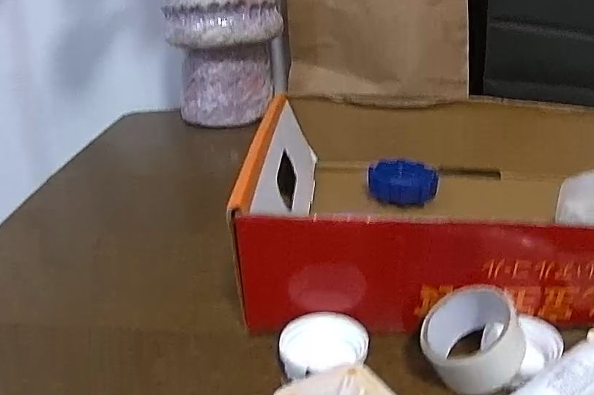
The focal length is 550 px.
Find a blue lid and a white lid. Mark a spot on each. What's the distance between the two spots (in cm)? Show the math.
Blue lid: at (398, 182), depth ~ 39.1 cm
White lid: at (317, 341), depth ~ 25.0 cm
Gap in the image plane ~ 11.7 cm
Depth gap = 39.1 - 25.0 = 14.1 cm
Distance = sqrt(gap in the image plane**2 + depth gap**2) = sqrt(11.7**2 + 14.1**2) = 18.3 cm
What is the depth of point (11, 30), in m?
0.638
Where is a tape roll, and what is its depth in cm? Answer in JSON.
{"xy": [468, 311], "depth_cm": 24.9}
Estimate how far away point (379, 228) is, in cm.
23.8
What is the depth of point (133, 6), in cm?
61.9
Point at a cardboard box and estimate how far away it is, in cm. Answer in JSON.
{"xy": [313, 241], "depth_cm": 24.5}
